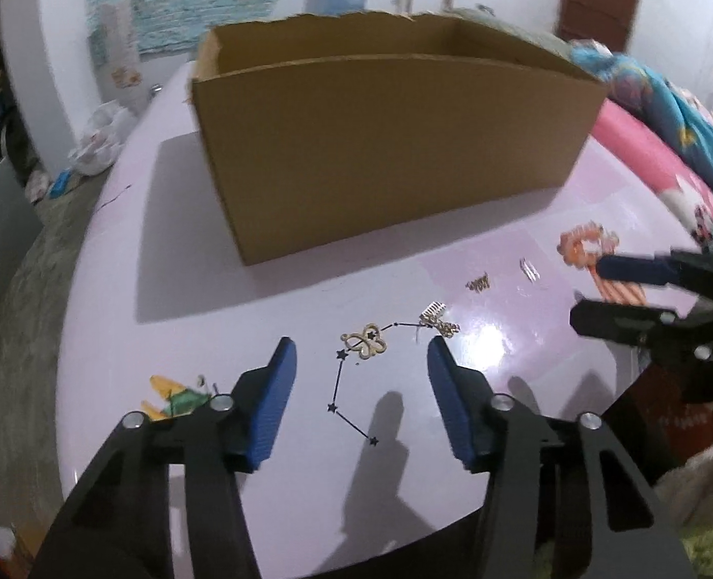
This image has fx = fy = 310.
- Find the distance between the open cardboard box seen at (386, 147) and the camera.
- I'd estimate 14.4cm.
- how far away is the open cardboard box seen at (386, 147) from the lilac table seen at (208, 274)
- About 12.5cm, straight-line.
- i need the depth for pixel (403, 530)
- I'd estimate 10.5cm.
- What's the z-distance of the gold butterfly charm seen at (363, 341) from the camera?
- Maybe 15.6cm.
- Need depth of the lilac table seen at (208, 274) from the camera.
- Roughly 17.4cm.
